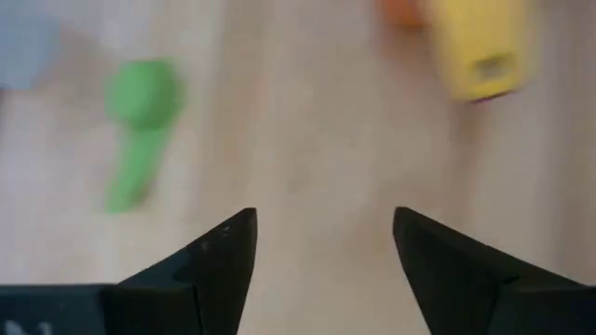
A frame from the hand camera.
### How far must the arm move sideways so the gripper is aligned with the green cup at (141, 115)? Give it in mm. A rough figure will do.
137 mm left

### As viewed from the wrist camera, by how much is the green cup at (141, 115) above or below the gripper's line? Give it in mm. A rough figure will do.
15 mm up

